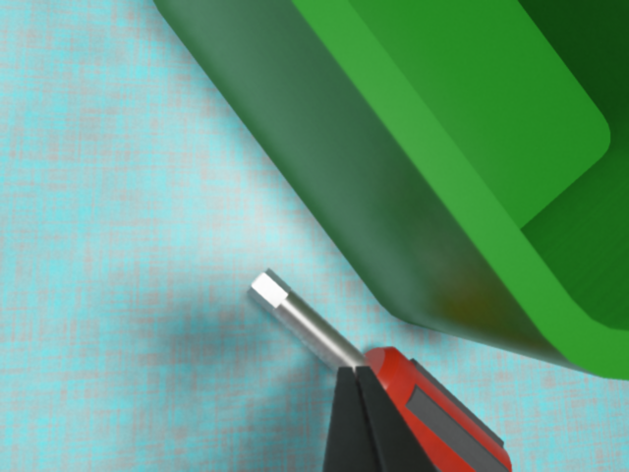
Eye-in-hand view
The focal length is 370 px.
Relative to the camera, the screwdriver @ (401, 379) sits at a depth of 10.4 cm.
The distance from the camera to the spot at pixel (558, 159) is 14.8 cm.
As the crow flies, the spot at pixel (16, 153) to the screwdriver @ (401, 379) is 13.8 cm.
From the spot at pixel (558, 159) to the spot at pixel (137, 430) it is 18.2 cm.
Relative to the camera, the spot at pixel (233, 129) sits at a depth of 13.1 cm.
The distance from the camera to the spot at pixel (137, 430) is 11.5 cm.
The estimated depth of the spot at pixel (191, 459) from the camera is 11.6 cm.
Between the spot at pixel (16, 153) and the spot at pixel (545, 49), the one lying at greater depth is the spot at pixel (545, 49).
